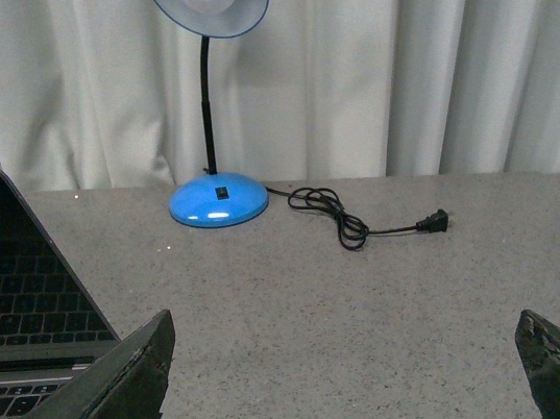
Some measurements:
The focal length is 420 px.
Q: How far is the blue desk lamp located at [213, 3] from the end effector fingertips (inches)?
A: 14.4 inches
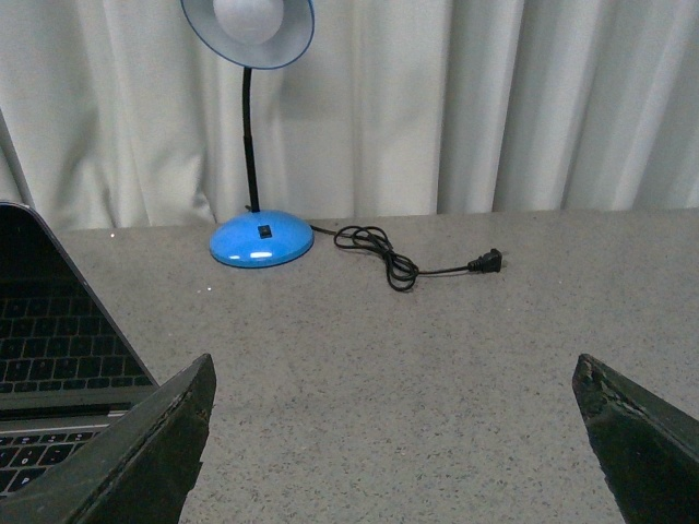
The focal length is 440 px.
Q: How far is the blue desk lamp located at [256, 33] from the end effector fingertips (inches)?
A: 14.4 inches
